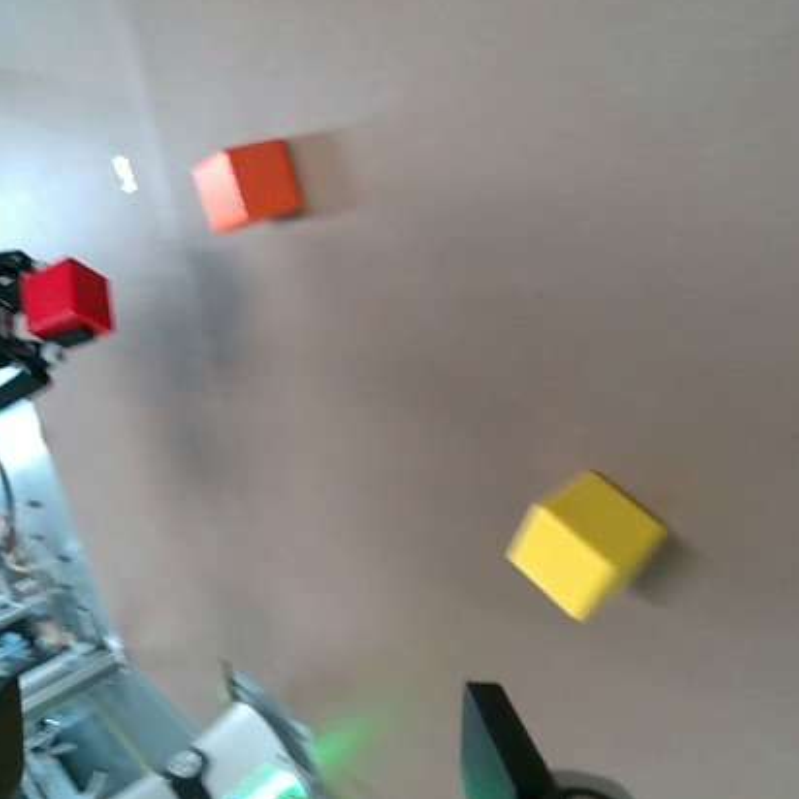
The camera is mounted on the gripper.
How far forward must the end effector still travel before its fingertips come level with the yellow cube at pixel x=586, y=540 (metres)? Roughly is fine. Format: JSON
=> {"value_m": 0.21}
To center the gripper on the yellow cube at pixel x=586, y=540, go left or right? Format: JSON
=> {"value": "right"}
